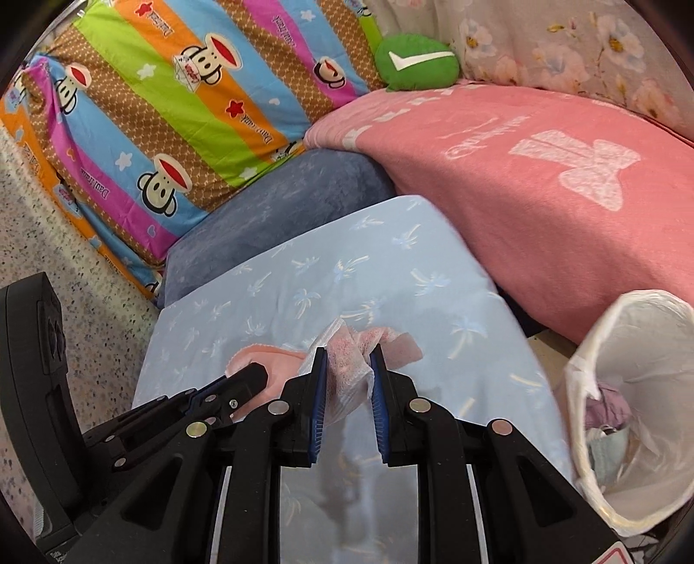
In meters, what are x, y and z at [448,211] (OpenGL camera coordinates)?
(0.198, 0.159, -0.493)

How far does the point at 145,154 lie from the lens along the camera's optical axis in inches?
23.76

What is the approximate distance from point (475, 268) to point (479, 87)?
86.0 cm

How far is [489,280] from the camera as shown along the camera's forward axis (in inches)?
11.31

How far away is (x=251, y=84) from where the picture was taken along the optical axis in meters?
0.664

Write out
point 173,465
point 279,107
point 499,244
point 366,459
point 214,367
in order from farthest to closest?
1. point 279,107
2. point 499,244
3. point 214,367
4. point 366,459
5. point 173,465

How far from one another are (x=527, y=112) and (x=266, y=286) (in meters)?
0.710

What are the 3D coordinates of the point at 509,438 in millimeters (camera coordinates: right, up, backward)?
(47, -43, -60)

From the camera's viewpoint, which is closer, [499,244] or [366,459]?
[366,459]

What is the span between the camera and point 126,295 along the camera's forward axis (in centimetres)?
69.9

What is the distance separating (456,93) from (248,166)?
772mm

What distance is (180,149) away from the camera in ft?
2.192

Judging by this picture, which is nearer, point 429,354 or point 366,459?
point 366,459

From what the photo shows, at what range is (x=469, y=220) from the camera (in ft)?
1.471

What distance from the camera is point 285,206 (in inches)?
26.08

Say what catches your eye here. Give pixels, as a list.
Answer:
- bin (642, 329)

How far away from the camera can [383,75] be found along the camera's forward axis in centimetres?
86.2

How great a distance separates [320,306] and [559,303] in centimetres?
36.3
